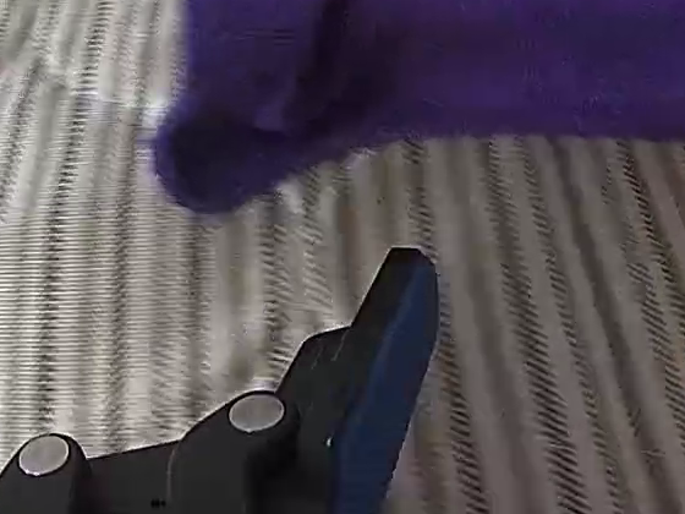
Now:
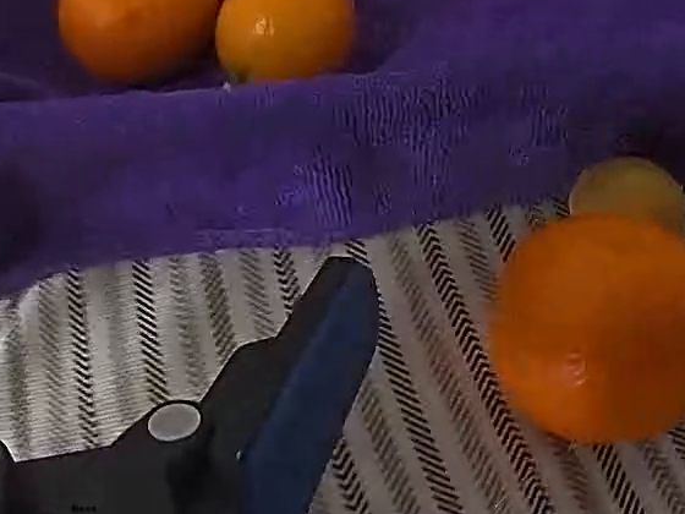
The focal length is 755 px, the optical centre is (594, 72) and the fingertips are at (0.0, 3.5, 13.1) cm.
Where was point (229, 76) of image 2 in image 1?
out of view
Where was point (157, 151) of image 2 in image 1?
[531, 29]
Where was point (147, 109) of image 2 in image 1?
out of view
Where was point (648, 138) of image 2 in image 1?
out of view
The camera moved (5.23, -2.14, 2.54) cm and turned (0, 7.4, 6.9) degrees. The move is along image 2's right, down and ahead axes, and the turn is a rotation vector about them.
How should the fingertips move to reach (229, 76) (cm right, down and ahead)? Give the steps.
Same point in image 1: out of view, so can't triangulate
Depth by eye: about 15.5 cm
Right of the camera: about -8.2 cm
Down from the camera: about 0.1 cm
Offset = (right, down, depth) - fingertips = (-8.2, 0.1, 15.5) - (0.0, 3.5, 13.1) = (-8.2, -3.4, 2.4) cm
Would the fingertips close on that exact spot? no
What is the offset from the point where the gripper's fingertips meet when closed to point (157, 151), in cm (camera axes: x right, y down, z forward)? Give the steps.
Same point in image 1: (531, 29)
Lens distortion: too large to triangulate
Depth by eye: about 12.1 cm
Right of the camera: about -8.0 cm
Down from the camera: about 1.4 cm
Offset = (right, down, depth) - fingertips = (-8.0, 1.4, 12.1) - (0.0, 3.5, 13.1) = (-8.0, -2.1, -1.0) cm
Would the fingertips close on that exact spot? no
